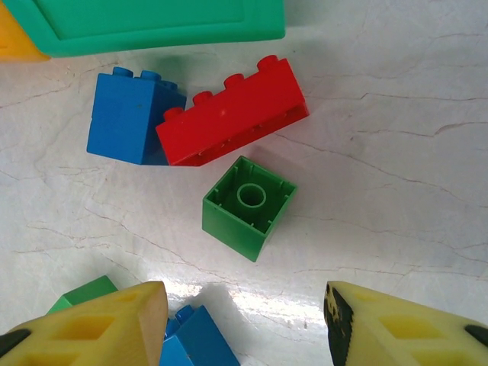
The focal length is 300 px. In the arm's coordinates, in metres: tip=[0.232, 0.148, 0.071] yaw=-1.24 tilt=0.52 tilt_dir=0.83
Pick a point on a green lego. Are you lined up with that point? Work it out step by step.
Green lego: pixel (248, 201)
Spot straight below the gripper: (277, 252)
Error right in the picture: about -0.011 m
Error up in the picture: about 0.027 m
Picture right, in the arm's axes = (cos(yaw), sin(yaw)) = (cos(-1.24), sin(-1.24)) = (0.325, -0.946)
Picture up, in the arm's axes = (-sin(yaw), cos(yaw)) = (0.946, 0.325)
Move = error right * picture right + error up * picture up = -0.011 * (0.325, -0.946) + 0.027 * (0.946, 0.325) = (0.022, 0.019) m
Target = tip + move = (0.232, 0.148) + (0.022, 0.019) = (0.254, 0.167) m
Distance to move = sqrt(0.022^2 + 0.019^2) = 0.029 m
Lined up (within 0.02 m)? 0.029 >= 0.02, so no
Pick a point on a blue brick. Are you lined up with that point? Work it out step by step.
Blue brick: pixel (131, 104)
Spot straight below the gripper: (277, 252)
Error right in the picture: about -0.060 m
Error up in the picture: about 0.071 m
Picture right, in the arm's axes = (cos(yaw), sin(yaw)) = (cos(-1.24), sin(-1.24)) = (0.325, -0.946)
Picture up, in the arm's axes = (-sin(yaw), cos(yaw)) = (0.946, 0.325)
Move = error right * picture right + error up * picture up = -0.060 * (0.325, -0.946) + 0.071 * (0.946, 0.325) = (0.048, 0.080) m
Target = tip + move = (0.232, 0.148) + (0.048, 0.080) = (0.280, 0.228) m
Distance to move = sqrt(0.048^2 + 0.080^2) = 0.093 m
Lined up (within 0.02 m)? 0.093 >= 0.02, so no
